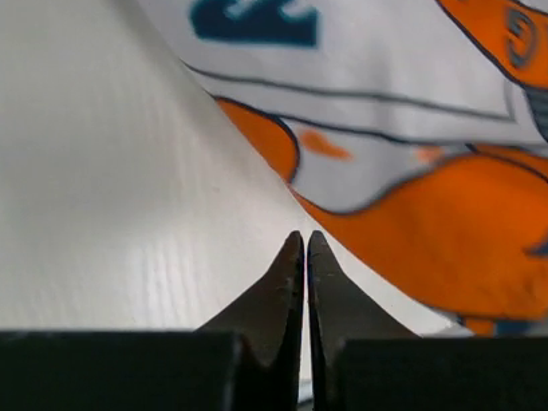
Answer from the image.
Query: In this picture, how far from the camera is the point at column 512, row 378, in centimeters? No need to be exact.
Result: 3
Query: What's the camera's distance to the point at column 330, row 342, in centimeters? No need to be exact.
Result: 7
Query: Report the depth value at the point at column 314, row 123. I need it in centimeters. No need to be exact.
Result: 15
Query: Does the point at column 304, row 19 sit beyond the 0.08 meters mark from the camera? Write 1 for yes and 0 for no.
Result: 1
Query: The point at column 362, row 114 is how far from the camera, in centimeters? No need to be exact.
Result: 14
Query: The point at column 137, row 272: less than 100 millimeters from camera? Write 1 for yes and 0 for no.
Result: 0
